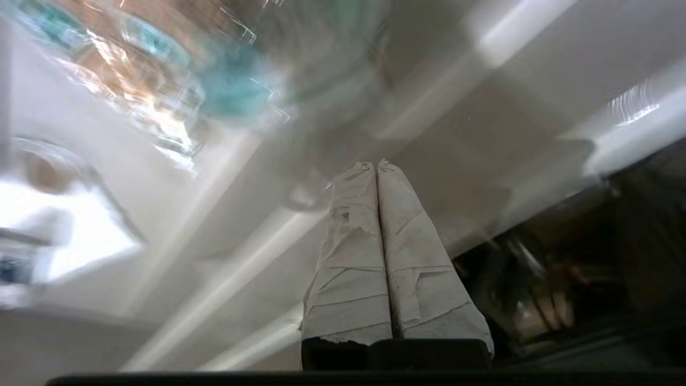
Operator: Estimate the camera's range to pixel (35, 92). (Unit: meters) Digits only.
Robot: 0.305
